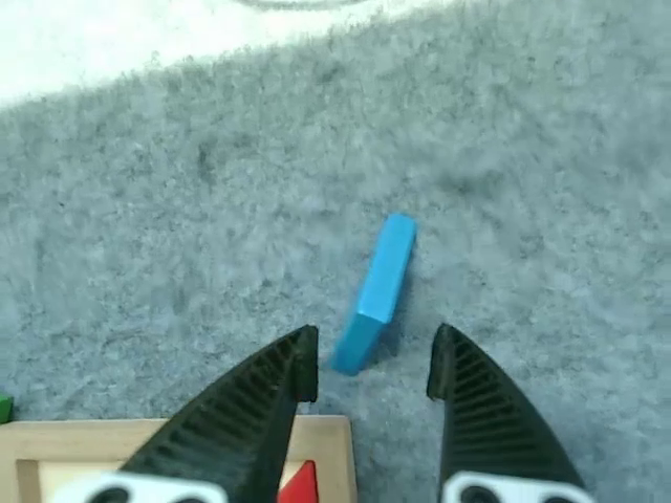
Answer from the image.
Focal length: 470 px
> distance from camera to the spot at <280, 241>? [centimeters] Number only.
14.0
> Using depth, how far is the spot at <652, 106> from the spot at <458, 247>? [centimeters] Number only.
5.9
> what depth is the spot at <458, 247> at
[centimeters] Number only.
12.9
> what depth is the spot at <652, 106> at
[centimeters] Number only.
11.8
